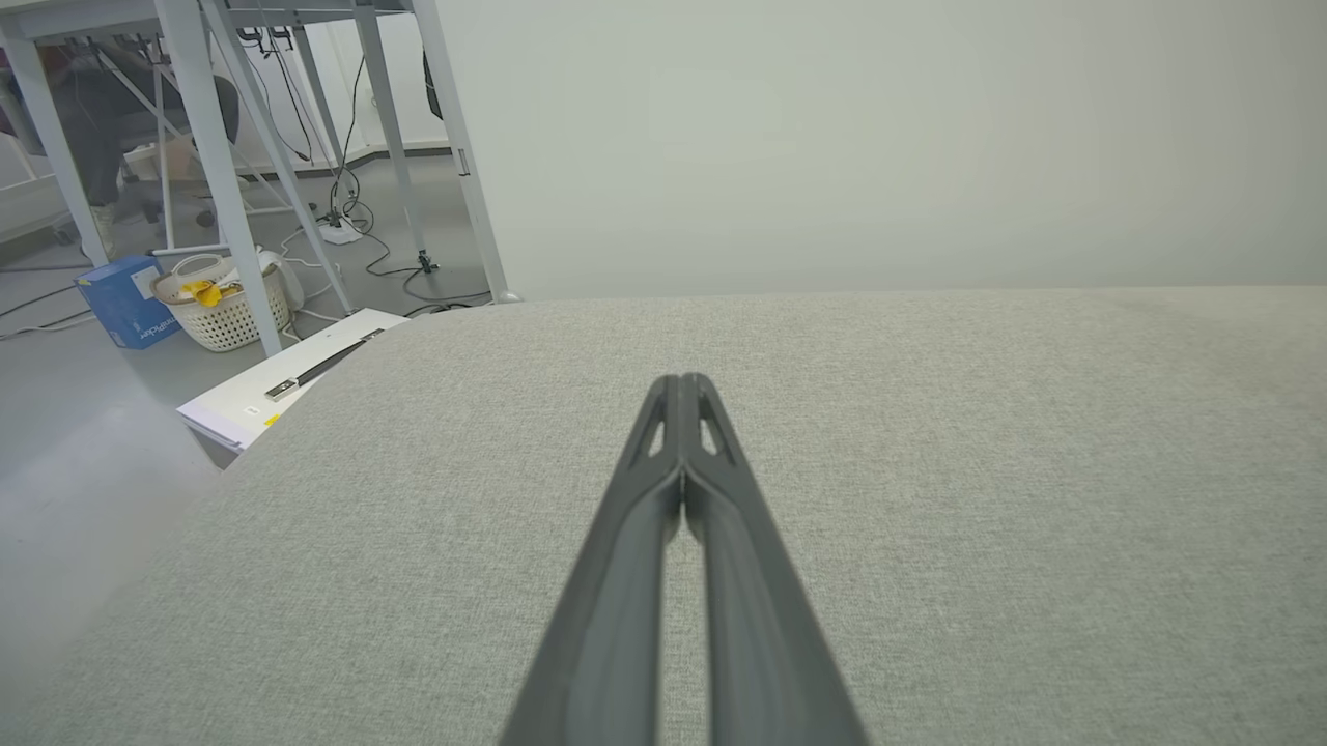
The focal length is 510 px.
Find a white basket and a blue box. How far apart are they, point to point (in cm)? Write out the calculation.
White basket: at (223, 330), depth ≈ 101.6 cm
Blue box: at (136, 317), depth ≈ 101.9 cm
Difference in the image plane ≈ 21.0 cm
Depth difference = 101.9 - 101.6 = 0.3 cm
Total distance = sqrt(difference in the image plane^2 + depth difference^2) = sqrt(21.0^2 + 0.3^2) = 21.0 cm
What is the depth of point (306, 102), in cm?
194.5
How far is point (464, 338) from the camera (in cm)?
40.8
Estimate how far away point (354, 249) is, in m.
1.550
